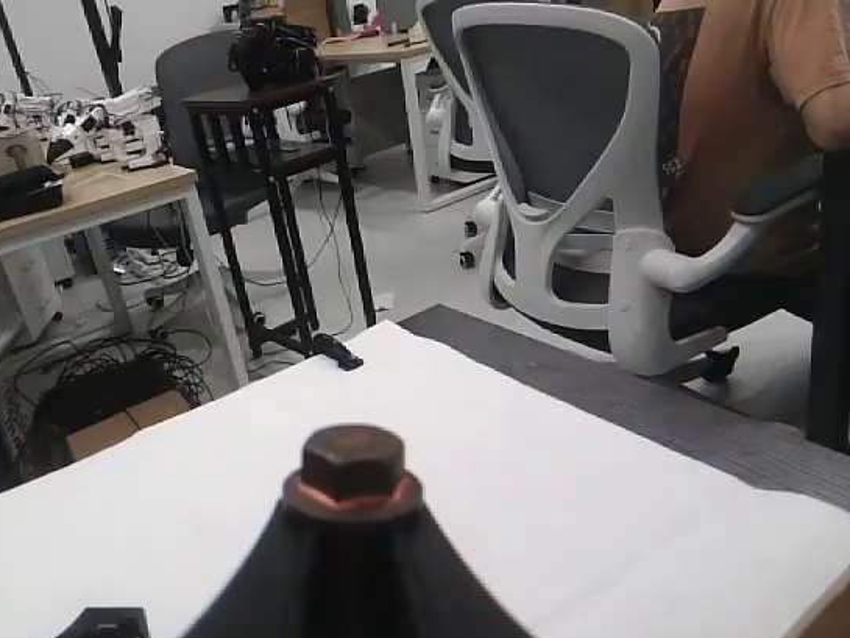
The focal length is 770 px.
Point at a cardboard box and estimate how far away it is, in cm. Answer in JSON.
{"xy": [99, 435], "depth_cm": 189.0}
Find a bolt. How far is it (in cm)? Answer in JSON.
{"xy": [348, 460], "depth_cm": 10.4}
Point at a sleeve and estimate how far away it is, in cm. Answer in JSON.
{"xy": [803, 30], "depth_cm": 112.7}
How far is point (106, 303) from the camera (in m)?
3.14
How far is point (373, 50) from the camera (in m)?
3.47
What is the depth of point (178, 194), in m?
1.71
